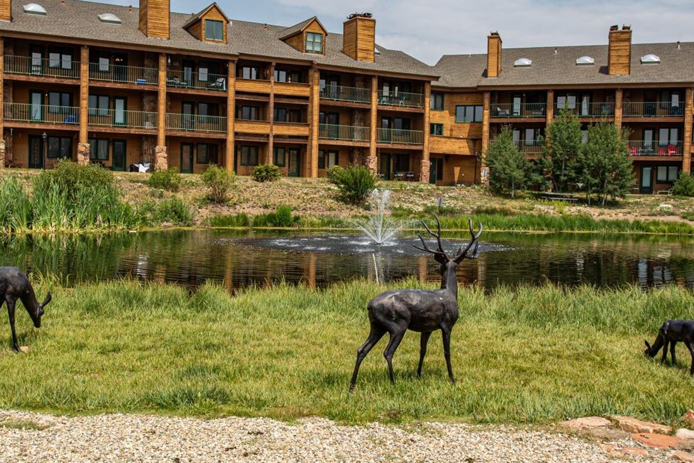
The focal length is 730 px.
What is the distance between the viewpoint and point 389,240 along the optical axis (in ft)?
104

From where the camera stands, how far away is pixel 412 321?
796 cm

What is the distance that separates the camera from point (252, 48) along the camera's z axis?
50.4m

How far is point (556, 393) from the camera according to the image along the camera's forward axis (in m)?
8.38

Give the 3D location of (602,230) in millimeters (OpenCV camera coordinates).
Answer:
(13996, -79, 40430)

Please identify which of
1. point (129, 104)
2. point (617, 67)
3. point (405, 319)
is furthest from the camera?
point (617, 67)

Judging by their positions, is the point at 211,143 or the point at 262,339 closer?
the point at 262,339

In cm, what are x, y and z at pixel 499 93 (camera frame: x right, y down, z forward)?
(1242, -1125, 5959)

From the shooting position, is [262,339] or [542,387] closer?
[542,387]

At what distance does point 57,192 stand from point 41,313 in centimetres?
2282

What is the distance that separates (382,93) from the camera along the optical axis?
5612 cm

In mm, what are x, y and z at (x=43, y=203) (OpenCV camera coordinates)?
(-12854, -1205, 30631)

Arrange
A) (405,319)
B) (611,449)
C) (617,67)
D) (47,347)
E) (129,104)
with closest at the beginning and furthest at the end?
(611,449) → (405,319) → (47,347) → (129,104) → (617,67)

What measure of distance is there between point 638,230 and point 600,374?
3399 cm

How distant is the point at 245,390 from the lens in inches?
311

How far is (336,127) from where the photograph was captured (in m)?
53.1

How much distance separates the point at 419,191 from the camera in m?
48.5

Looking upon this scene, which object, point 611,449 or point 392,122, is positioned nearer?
point 611,449

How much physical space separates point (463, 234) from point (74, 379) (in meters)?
30.1

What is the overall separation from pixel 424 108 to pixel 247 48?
48.2 feet

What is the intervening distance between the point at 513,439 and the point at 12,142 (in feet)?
145

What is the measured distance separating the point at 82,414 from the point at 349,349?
170 inches

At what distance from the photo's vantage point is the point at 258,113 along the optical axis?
172 ft
